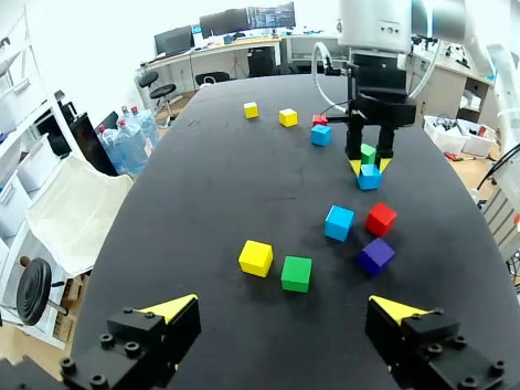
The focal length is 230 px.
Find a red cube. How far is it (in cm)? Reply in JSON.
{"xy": [380, 218], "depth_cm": 28.6}
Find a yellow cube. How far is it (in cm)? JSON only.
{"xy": [255, 259], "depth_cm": 26.0}
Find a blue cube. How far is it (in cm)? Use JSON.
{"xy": [339, 221], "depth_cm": 28.7}
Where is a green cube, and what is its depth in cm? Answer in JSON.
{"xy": [297, 267], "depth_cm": 25.0}
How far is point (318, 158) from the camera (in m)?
0.422
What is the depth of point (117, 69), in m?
1.772
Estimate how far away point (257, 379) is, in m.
0.197
